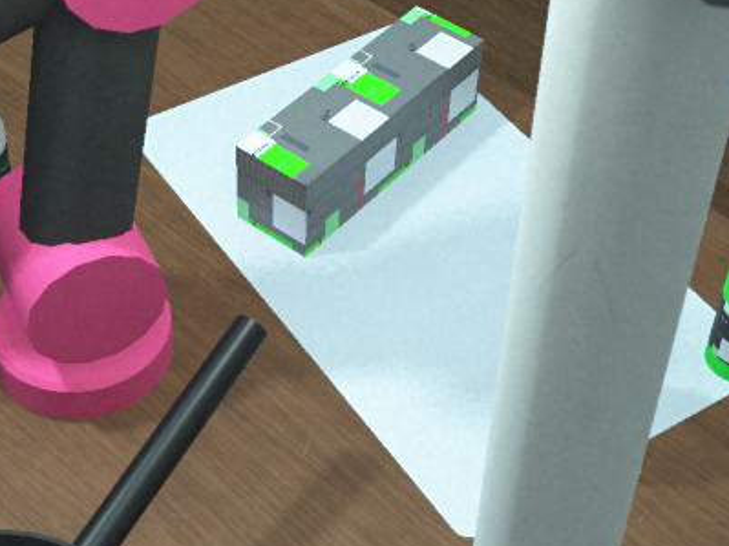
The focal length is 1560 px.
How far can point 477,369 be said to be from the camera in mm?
1057

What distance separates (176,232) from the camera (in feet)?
3.720

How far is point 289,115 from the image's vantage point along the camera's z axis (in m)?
1.118

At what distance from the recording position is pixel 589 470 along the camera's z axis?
0.442 m

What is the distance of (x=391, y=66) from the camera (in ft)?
3.810

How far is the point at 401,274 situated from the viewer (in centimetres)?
111.4

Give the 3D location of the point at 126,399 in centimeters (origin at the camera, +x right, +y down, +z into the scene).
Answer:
(-15.4, 8.1, 101.2)

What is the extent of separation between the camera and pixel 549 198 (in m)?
0.379

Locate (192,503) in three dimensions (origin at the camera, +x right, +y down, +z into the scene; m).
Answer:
(-0.107, 0.143, 0.973)

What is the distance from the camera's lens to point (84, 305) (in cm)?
94.8
